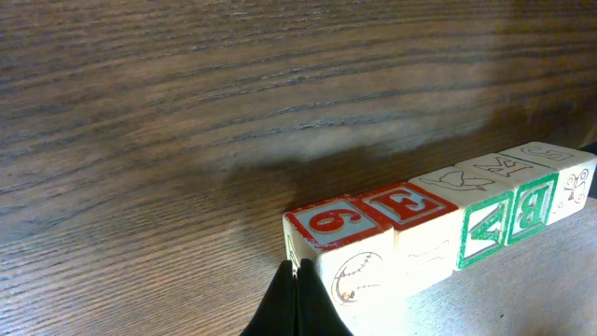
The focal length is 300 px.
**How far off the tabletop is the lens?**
around 0.097 m

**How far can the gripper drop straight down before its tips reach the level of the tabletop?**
around 0.024 m

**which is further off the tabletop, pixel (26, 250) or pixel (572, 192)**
pixel (572, 192)

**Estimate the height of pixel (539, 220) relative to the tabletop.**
around 0.031 m

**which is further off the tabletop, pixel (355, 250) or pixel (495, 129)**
pixel (355, 250)

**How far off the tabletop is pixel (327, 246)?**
around 0.027 m

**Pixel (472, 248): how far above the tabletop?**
around 0.031 m

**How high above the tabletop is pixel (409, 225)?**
around 0.029 m

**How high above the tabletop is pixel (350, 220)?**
around 0.018 m

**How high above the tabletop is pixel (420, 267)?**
around 0.031 m

